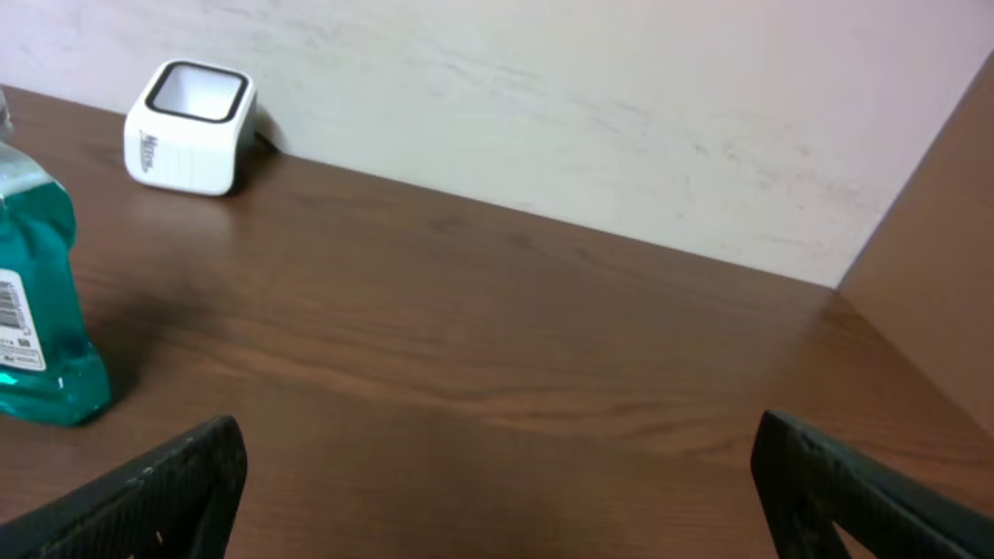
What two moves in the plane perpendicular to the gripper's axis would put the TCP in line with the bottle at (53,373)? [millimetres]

left 197 and down 61

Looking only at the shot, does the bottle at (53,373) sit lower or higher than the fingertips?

higher

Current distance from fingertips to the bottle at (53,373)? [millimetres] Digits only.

234

